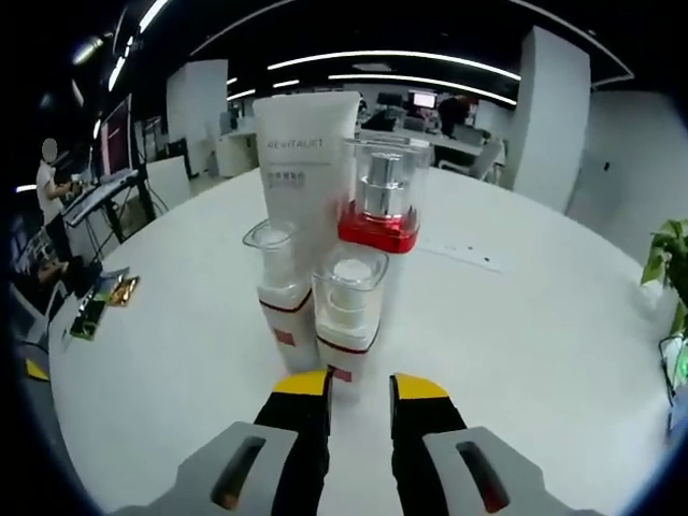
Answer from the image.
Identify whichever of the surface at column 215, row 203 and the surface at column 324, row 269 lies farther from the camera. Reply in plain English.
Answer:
It would be the surface at column 215, row 203.
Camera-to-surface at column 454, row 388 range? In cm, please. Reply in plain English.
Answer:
16.2 cm from the camera.
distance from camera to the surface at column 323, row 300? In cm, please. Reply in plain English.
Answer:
Roughly 10.0 cm.
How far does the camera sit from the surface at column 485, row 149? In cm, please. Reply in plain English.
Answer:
151.2 cm, roughly.
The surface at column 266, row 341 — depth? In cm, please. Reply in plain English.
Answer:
It's roughly 19.1 cm from the lens.
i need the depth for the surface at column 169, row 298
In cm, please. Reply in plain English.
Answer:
It's about 21.5 cm away.
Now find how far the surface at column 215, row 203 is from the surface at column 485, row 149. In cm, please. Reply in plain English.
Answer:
197.1 cm or so.
